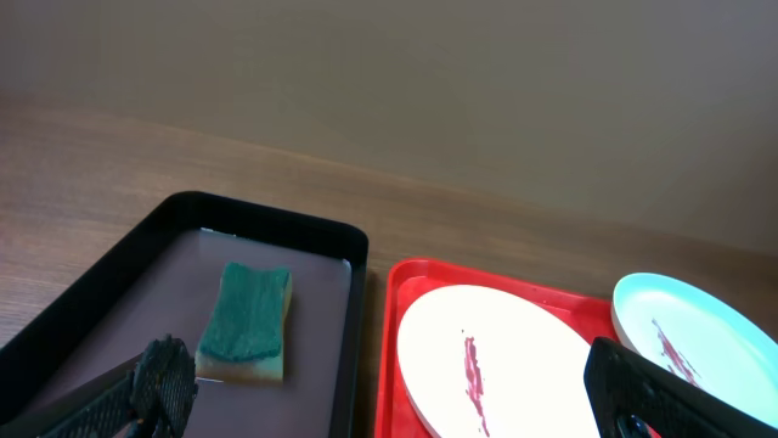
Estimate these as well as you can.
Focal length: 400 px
(1) Tell me the gap between the fingertips and the red tray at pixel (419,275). [cm] Answer in a sentence.
Solution: From the end effector fingertips to the red tray it is 31.1 cm.
(2) How far off is the white plate at pixel (530,354) from whoever took this picture in cm? Answer in a sentence.
Solution: From the viewpoint of this photo, the white plate at pixel (530,354) is 34.7 cm away.
(3) Relative to the gripper, how far over to the left or right is the white plate at pixel (530,354) in cm? Answer in a sentence.
Solution: The side-to-side move that centers the gripper on the white plate at pixel (530,354) is 12.4 cm to the right.
(4) How far would my fingertips travel in a straight line to get to the sponge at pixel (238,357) in cm? Tell me briefly.
Solution: Measured from the fingertips, the sponge is 18.6 cm away.
